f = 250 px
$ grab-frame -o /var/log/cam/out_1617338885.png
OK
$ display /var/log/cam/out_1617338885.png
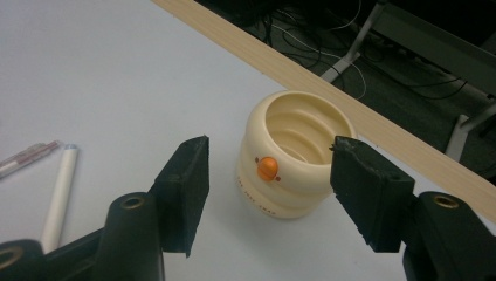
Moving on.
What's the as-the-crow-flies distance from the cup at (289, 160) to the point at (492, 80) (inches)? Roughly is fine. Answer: 61 inches.
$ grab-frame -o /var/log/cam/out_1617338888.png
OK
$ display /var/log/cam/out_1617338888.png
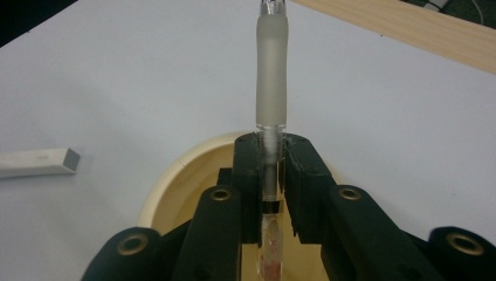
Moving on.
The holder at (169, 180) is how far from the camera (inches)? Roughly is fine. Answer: 5 inches.
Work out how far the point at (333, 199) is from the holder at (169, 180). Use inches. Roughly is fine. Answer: 3 inches.
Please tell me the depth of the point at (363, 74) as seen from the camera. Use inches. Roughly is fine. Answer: 10 inches.
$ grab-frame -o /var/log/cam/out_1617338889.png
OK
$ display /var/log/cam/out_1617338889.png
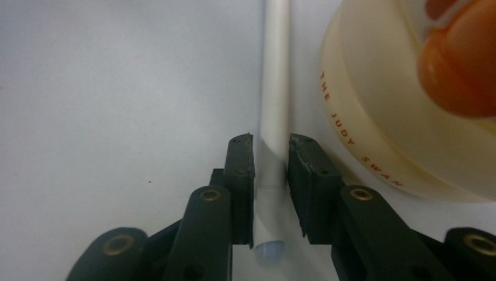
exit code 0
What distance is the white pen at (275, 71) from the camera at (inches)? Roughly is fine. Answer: 5 inches.
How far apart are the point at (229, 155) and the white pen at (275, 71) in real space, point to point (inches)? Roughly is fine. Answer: 2 inches.
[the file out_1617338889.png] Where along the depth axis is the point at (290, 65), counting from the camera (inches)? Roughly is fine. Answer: 5 inches.
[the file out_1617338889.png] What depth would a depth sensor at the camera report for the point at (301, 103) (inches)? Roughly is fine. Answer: 5 inches.
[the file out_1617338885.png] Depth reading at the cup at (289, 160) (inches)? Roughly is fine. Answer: 8 inches.
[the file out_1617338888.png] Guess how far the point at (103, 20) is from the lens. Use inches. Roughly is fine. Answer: 14 inches.
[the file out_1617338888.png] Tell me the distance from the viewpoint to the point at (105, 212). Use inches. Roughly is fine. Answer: 9 inches.
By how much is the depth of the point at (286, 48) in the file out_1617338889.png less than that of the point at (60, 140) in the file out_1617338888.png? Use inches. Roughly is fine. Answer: 6 inches.
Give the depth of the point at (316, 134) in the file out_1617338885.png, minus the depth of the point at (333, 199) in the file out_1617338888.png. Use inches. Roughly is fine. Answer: 8 inches.
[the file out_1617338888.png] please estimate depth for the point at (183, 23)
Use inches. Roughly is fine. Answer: 13 inches.
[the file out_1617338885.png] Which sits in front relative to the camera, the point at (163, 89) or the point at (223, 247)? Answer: The point at (223, 247).
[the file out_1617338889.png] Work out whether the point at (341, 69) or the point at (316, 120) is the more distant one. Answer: The point at (316, 120).
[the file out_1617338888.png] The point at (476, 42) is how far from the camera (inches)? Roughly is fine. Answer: 11 inches.
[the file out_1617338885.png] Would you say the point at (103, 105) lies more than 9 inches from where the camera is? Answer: Yes.
